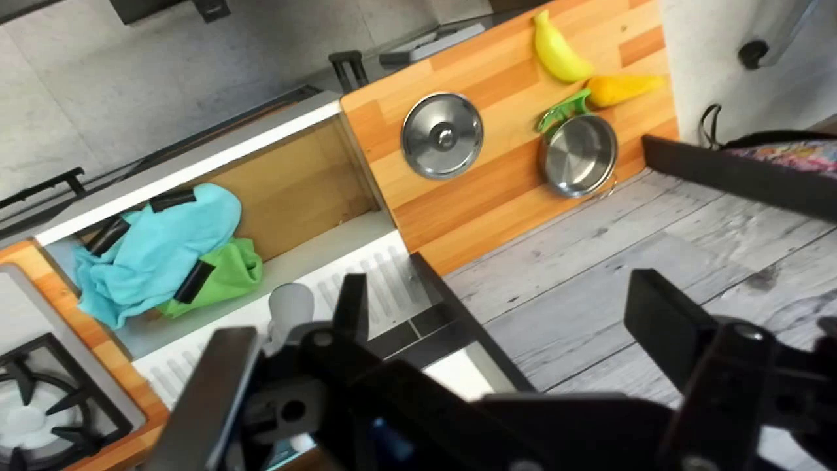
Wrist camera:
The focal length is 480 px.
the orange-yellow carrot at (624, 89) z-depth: 54.3 centimeters
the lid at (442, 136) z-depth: 52.7 centimeters
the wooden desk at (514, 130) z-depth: 55.4 centimeters
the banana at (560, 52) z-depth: 52.1 centimeters
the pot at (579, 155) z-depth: 58.2 centimeters
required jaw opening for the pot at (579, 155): 9.4 centimeters
